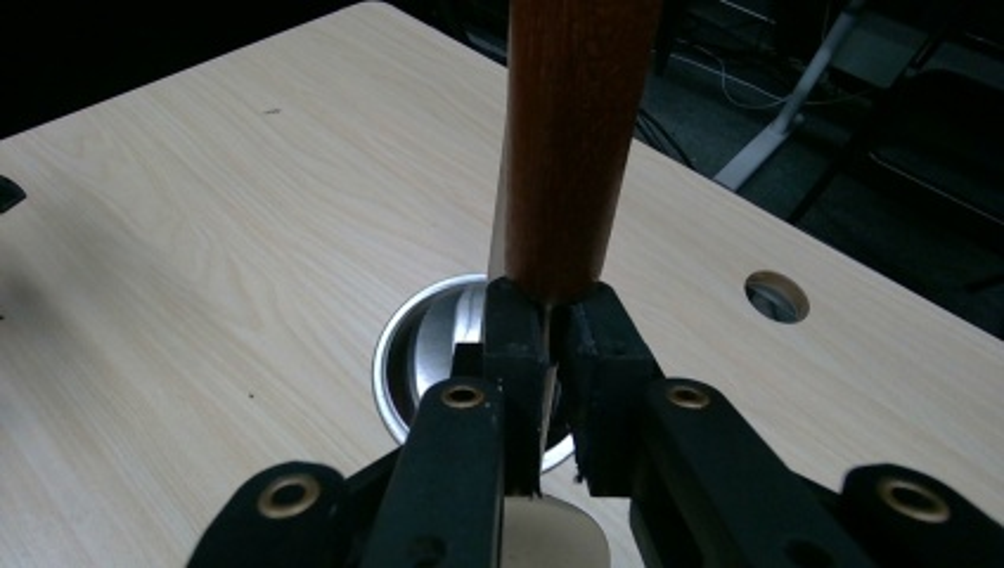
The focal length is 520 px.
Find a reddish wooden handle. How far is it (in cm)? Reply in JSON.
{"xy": [581, 41], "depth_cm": 6.8}
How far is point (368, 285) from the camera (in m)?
0.363
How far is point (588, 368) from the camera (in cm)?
7.9
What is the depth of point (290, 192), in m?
0.409
